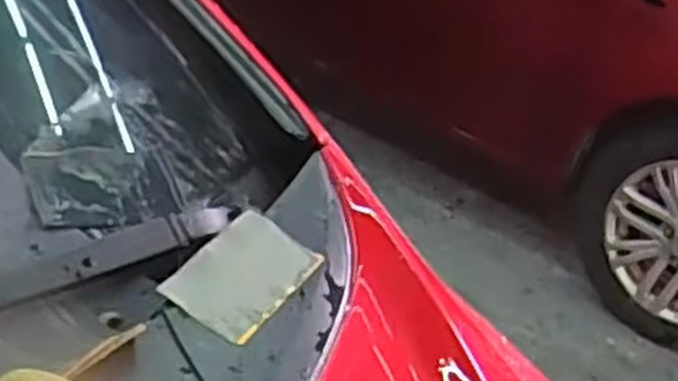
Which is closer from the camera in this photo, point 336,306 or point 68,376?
point 68,376

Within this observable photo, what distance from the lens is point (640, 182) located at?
2.234 m

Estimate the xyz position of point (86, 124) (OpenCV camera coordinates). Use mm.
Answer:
(-207, -53, 770)

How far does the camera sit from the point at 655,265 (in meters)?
2.237

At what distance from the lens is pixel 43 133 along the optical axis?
0.739 metres

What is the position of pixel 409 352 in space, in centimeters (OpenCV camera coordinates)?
(5.2, 12.0, 65.3)

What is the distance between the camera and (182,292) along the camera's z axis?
2.103 ft

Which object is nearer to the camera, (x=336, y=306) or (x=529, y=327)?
(x=336, y=306)

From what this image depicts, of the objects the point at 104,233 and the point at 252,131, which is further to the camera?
the point at 252,131

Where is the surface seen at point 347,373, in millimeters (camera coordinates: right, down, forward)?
(6, 130, 626)

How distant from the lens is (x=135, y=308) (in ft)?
2.137

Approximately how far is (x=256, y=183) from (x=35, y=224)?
0.198 m

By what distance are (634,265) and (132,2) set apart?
1.737 meters

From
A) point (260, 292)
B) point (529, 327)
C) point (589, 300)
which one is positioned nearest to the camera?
point (260, 292)

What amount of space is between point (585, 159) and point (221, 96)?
1.648 metres

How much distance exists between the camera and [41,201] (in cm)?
70.1

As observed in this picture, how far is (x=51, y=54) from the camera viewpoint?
790 mm

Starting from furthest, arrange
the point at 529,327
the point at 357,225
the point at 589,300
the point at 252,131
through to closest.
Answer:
the point at 589,300 > the point at 529,327 > the point at 252,131 > the point at 357,225

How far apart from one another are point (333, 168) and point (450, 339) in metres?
0.197

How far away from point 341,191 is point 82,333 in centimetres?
24.7

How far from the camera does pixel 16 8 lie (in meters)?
0.818

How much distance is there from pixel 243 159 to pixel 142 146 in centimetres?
9.1

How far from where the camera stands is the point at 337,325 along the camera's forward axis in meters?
0.667
